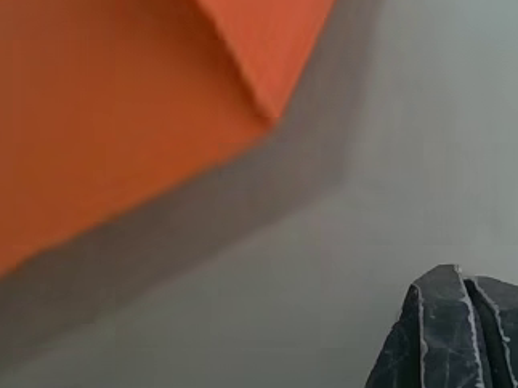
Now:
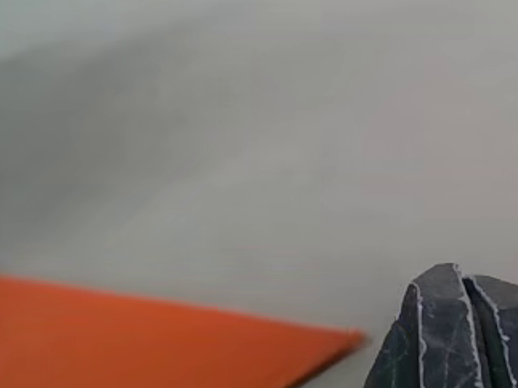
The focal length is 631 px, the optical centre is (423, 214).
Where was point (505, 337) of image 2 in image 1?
on the gripper
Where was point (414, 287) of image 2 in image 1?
on the gripper
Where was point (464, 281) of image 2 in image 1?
on the gripper
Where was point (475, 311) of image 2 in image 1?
on the gripper
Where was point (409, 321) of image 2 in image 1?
on the gripper
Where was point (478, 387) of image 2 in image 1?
on the gripper
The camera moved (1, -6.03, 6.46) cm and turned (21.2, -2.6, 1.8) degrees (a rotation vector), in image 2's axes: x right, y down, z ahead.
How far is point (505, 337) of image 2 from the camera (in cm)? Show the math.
Same point in image 1: it moves with the camera, so can't triangulate
Depth by eye ≈ 7.0 cm
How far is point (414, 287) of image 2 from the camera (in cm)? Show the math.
Same point in image 1: it moves with the camera, so can't triangulate
Depth by eye ≈ 8.0 cm
